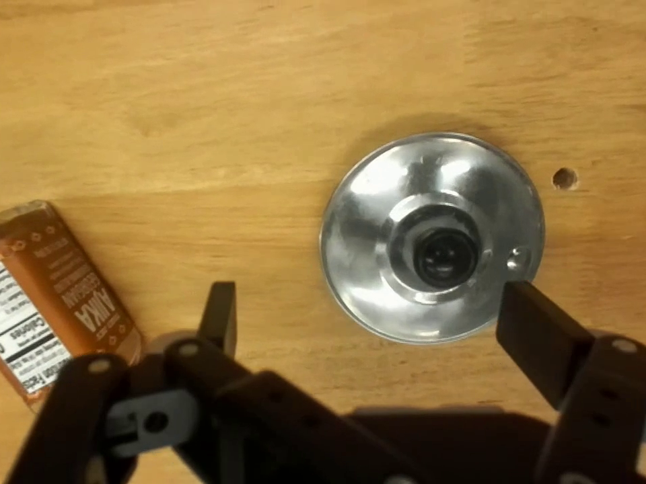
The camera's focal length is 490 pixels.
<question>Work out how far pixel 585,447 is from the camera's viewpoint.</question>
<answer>Maybe 79 millimetres.</answer>
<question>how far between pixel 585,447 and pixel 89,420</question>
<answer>Straight line: 82 millimetres.</answer>
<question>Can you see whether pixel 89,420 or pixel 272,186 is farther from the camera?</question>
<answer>I'd go with pixel 272,186.</answer>
